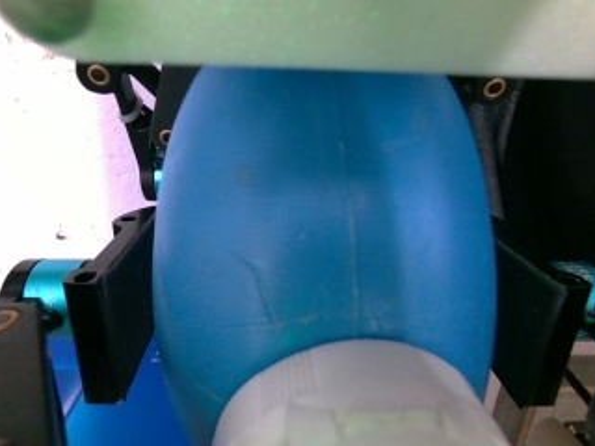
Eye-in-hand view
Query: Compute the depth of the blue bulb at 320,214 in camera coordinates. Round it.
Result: about 0.06 m
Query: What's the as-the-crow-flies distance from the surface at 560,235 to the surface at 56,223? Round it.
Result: about 0.41 m
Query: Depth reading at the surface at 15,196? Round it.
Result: about 0.27 m
